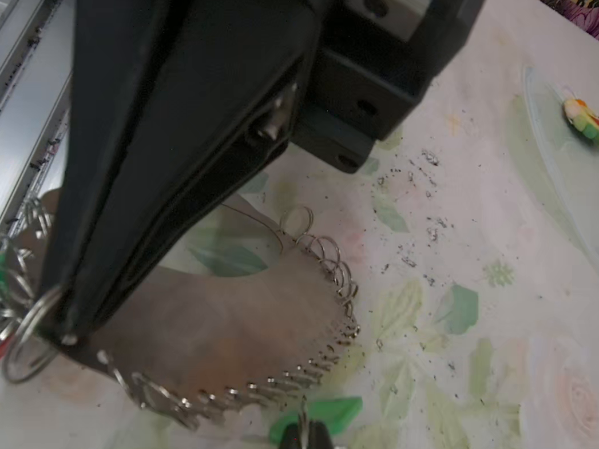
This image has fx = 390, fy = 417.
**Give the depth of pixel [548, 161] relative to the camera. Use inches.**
16 in

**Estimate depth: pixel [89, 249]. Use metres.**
0.08 m

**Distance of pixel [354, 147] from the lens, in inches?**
5 in

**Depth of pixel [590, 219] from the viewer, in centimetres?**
41 cm

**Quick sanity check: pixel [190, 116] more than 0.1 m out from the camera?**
no

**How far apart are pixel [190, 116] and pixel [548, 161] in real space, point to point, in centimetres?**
45 cm

